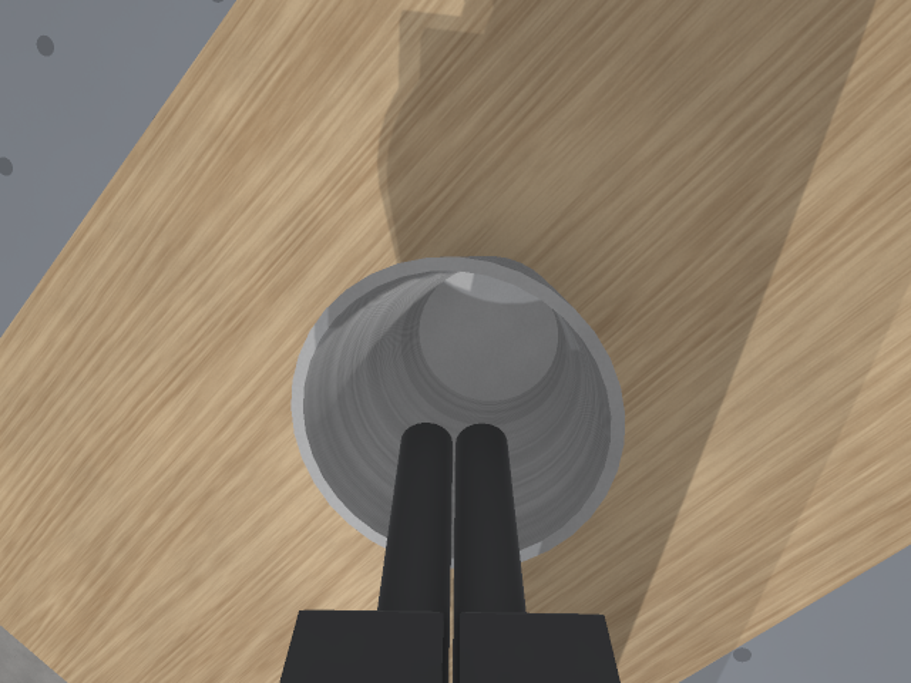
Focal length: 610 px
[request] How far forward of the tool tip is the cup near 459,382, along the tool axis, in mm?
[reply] The cup near 459,382: 67 millimeters.
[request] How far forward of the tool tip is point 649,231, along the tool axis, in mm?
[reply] Point 649,231: 73 millimeters.
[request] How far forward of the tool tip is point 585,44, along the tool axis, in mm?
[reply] Point 585,44: 87 millimeters.
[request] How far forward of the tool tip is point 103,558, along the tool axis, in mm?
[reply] Point 103,558: 77 millimeters.
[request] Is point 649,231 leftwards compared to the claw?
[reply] no
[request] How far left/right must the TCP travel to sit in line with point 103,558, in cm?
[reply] It comes to 15.8 centimeters to the left.
